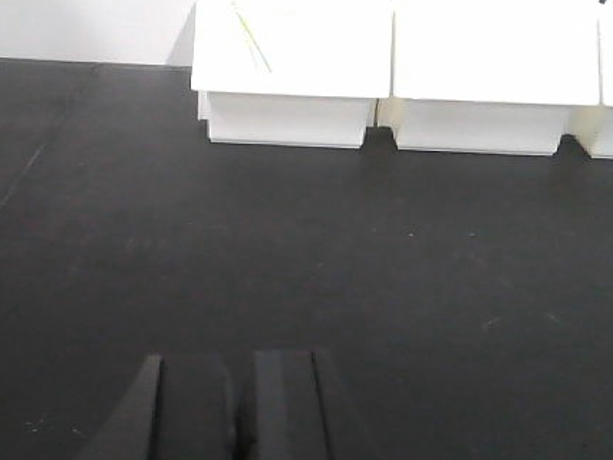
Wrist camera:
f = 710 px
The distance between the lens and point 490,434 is 33.6 cm.
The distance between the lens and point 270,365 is 10.6 cm.
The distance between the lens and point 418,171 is 57.2 cm.
